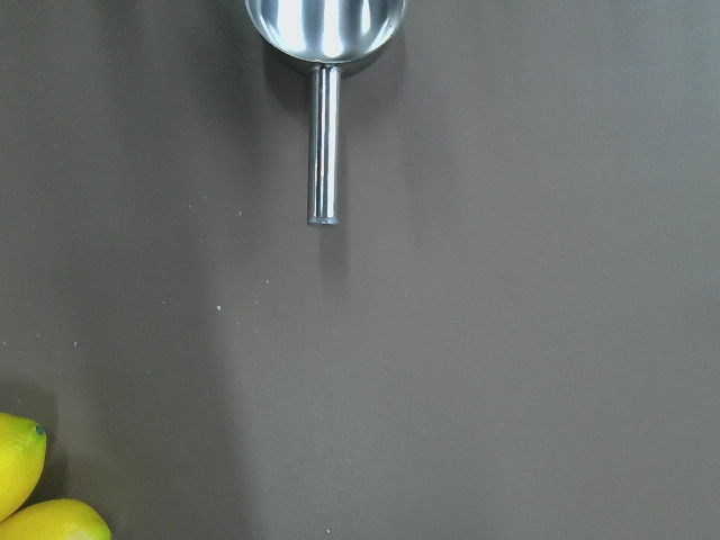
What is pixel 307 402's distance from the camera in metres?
0.356

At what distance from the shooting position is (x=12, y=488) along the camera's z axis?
0.968ft

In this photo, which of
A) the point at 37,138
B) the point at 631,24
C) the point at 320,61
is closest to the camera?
the point at 320,61

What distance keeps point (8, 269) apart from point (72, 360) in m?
0.072

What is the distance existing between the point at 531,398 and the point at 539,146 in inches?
6.94

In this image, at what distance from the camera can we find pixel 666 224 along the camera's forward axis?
0.368m

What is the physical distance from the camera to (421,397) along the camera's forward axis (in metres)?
0.361

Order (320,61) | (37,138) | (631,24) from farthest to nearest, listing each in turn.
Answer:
(631,24) → (37,138) → (320,61)

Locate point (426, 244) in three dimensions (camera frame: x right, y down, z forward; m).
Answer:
(0.045, -0.016, 0.357)

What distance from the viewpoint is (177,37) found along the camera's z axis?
0.339m

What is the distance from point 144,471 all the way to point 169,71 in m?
0.267

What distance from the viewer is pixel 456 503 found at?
367 mm

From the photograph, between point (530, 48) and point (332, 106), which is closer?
point (332, 106)

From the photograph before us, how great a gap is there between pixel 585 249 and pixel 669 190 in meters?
0.073

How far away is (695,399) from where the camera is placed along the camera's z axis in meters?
0.375

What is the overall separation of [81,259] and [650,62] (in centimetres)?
41.0

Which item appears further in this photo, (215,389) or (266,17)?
(215,389)

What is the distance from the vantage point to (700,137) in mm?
366

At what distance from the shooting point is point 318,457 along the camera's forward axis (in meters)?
0.358

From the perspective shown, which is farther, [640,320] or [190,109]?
[640,320]

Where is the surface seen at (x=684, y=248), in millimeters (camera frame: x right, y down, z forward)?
(230, -14, 369)

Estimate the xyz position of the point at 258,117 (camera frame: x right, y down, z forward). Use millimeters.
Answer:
(-68, -100, 345)

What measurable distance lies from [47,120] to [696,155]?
17.39 inches
